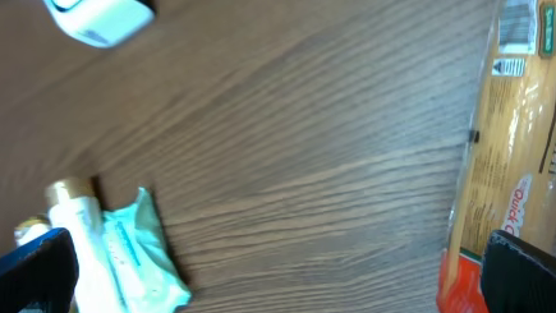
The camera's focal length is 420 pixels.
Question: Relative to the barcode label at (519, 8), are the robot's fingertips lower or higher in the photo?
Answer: lower

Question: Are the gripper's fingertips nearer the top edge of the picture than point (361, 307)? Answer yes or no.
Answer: yes

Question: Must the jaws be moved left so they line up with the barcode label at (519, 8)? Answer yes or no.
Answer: no

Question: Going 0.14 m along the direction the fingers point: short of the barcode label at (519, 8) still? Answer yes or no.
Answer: yes

